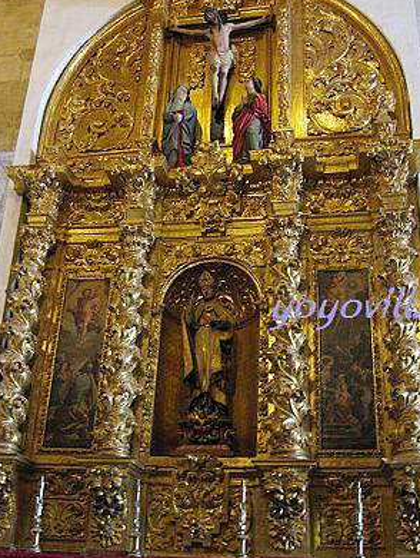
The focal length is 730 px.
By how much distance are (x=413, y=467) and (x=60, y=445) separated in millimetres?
2858

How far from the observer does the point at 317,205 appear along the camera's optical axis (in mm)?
6691

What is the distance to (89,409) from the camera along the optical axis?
6188mm

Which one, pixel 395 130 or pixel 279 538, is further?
pixel 395 130

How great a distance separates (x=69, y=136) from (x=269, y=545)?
4.48m

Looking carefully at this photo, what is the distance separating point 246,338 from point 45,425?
1.90 m

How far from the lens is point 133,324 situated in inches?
244

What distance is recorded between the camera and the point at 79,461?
5864mm

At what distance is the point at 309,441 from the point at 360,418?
18.6 inches

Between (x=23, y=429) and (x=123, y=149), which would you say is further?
(x=123, y=149)

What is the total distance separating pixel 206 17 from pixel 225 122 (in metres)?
1.17

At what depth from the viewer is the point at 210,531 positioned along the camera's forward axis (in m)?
5.54

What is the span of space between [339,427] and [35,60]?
4.96 metres

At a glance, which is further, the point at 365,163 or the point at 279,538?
the point at 365,163

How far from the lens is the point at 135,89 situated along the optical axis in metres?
7.71

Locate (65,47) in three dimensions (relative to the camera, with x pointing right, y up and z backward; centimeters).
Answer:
(-153, 244, -784)

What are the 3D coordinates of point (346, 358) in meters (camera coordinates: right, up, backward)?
(1.13, -0.66, -5.97)

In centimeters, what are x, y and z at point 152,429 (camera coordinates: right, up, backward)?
(-48, -126, -606)

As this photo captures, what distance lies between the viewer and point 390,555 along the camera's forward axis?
521 cm

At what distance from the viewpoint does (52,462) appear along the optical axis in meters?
5.97

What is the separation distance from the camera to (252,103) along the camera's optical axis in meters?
7.14
